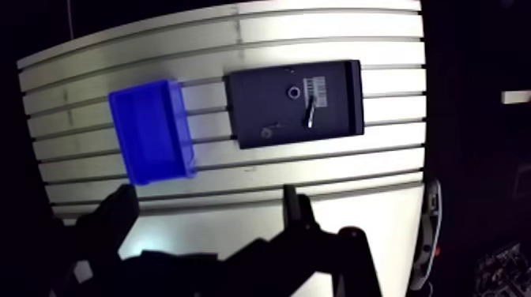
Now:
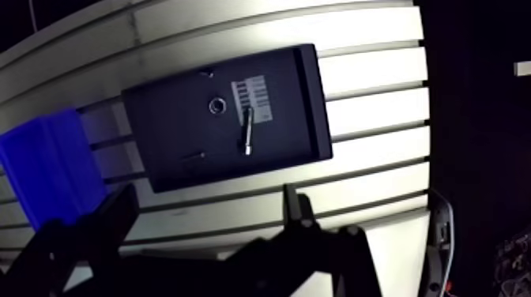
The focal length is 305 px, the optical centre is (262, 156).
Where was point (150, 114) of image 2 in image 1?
[244, 92]
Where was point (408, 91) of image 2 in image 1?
[413, 97]
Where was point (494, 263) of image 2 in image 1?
[475, 275]
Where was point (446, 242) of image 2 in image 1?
[436, 209]
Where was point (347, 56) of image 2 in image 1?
[376, 70]
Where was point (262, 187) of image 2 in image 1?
[312, 153]
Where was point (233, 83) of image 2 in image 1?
[304, 79]
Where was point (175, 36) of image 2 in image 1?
[267, 42]
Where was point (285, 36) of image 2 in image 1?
[340, 53]
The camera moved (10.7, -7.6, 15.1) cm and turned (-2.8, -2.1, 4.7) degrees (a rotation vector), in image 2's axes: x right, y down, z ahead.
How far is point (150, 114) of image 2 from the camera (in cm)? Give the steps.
Same point in image 1: (244, 92)
Lens distortion: too large to triangulate
Estimated depth: about 32.8 cm
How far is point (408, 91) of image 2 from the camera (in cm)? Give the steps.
Same point in image 1: (413, 97)
Lens distortion: too large to triangulate
Estimated depth: about 32.8 cm
